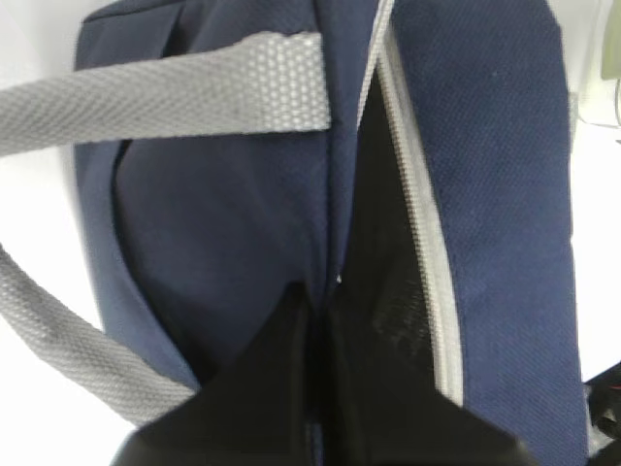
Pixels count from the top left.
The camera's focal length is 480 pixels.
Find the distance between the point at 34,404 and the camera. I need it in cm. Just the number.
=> 31.1
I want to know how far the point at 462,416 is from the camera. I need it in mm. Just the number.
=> 65
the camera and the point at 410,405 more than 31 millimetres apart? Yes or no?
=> Yes
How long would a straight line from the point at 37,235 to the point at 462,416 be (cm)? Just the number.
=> 30.7
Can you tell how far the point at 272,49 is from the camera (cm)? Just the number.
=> 9.3
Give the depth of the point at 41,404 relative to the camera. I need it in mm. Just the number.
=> 313
